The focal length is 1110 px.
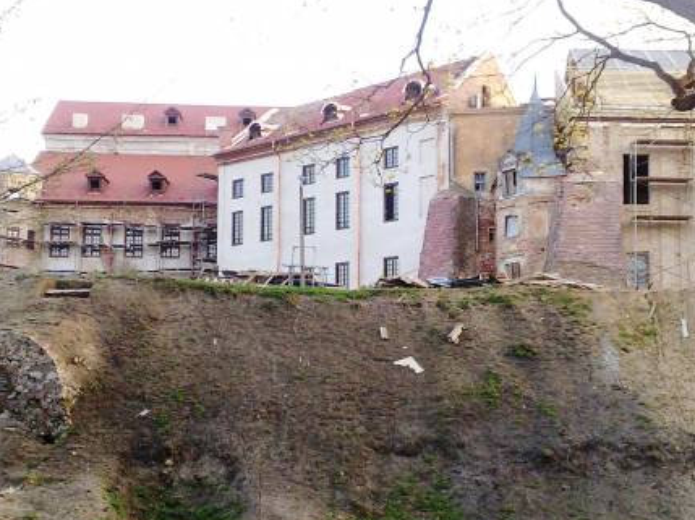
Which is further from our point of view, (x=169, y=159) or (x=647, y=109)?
(x=169, y=159)

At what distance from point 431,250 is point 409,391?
616 inches

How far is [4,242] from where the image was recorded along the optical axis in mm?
65686

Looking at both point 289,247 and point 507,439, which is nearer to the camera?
point 507,439

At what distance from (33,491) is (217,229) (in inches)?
1493

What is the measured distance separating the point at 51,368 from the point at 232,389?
5444mm

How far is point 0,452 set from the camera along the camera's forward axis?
103ft

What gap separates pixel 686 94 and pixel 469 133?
37429mm

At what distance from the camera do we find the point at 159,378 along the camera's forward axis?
34857mm

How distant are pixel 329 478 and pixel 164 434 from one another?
5.26 m

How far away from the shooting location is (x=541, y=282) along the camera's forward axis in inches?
1594

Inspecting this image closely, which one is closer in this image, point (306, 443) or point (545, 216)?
point (306, 443)

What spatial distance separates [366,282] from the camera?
55.5m

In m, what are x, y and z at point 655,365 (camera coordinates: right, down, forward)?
(9.93, 3.40, 35.58)

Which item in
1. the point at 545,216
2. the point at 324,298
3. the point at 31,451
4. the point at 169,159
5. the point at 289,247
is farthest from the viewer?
the point at 169,159

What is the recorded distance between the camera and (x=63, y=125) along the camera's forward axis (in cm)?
7334

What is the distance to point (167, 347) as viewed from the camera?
36.1 metres

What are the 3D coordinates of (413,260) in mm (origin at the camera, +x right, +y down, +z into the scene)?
(3145, 0, 52506)

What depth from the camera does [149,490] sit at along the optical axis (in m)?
31.1

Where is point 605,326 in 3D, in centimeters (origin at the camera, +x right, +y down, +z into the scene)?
(867, 223, 3717)

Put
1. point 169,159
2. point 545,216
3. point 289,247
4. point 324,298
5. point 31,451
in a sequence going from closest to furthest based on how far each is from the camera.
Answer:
point 31,451, point 324,298, point 545,216, point 289,247, point 169,159

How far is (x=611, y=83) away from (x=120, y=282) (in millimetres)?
22962

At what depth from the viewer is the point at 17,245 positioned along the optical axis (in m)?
67.0
